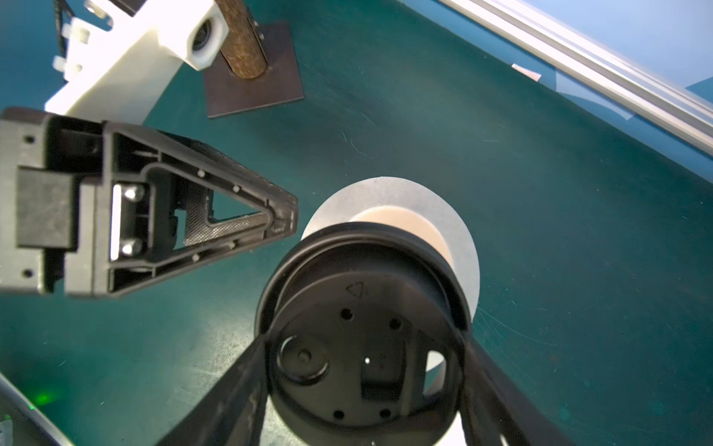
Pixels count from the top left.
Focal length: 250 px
Work out how far point (273, 383) is from the camera's viewpoint. I need it in centimeters. Leave out the unit.
Answer:
8.4
Quick one: point (432, 199) or point (574, 75), which is farther out from the camera?
Answer:
point (574, 75)
Less than 20 cm from the camera: is that where point (161, 211) is?
Answer:
Yes
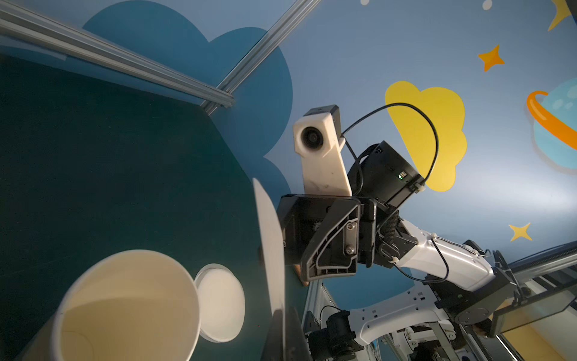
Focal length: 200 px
Work out how far point (317, 225) is from the camera's viewpoint. I need it in centimeters. Leave out the unit.
Answer:
19.3
Quick one: point (127, 232) or point (93, 106), which is farther out from the camera?
Answer:
point (93, 106)
Less than 100 cm from the camera: is that where point (261, 105) is?
Answer:
Yes
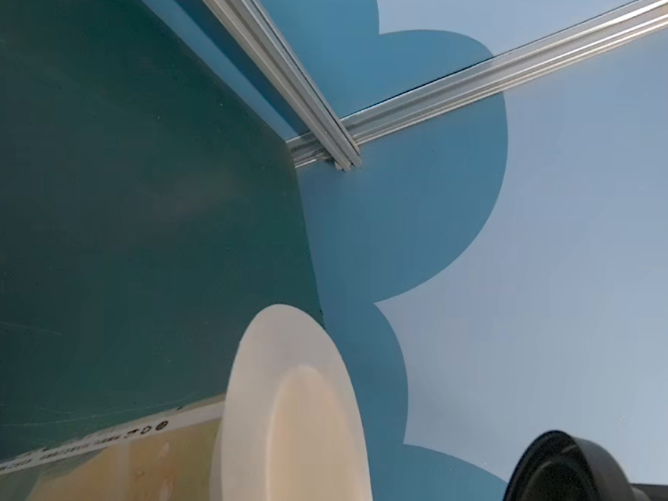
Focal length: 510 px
Work out how far point (265, 433) is from the camera's viewpoint. I need it in centimeters. Leave out the unit.
Answer:
12.5
Quick one: point (601, 272) or point (64, 44), which is farther out from the camera?
Answer:
point (601, 272)
Less than 32 cm from the camera: is that where point (597, 21) is?
Answer:
No
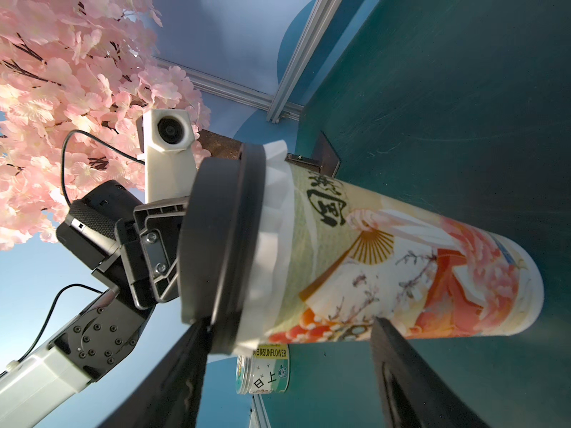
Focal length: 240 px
Work out how far point (348, 31) is from the camera's viewpoint. I need it in centimeters. Leave out the unit.
Answer:
43.5
Quick one: point (41, 276) or point (489, 34), which is farther out from the camera?
Answer:
point (41, 276)
Less than 30 cm from the camera: is that where point (494, 325) is?
Answer:
Yes
